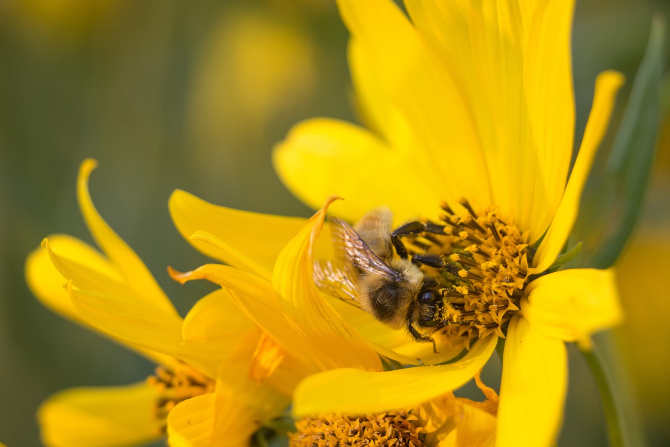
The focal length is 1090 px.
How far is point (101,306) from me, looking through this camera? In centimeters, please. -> 7.1cm.
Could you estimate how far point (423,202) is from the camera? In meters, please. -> 0.089m.
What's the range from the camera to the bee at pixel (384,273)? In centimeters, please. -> 7.6cm.
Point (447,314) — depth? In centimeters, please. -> 7.6cm.
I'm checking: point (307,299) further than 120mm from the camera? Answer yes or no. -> No.
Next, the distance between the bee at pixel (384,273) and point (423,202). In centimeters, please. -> 1.5cm.
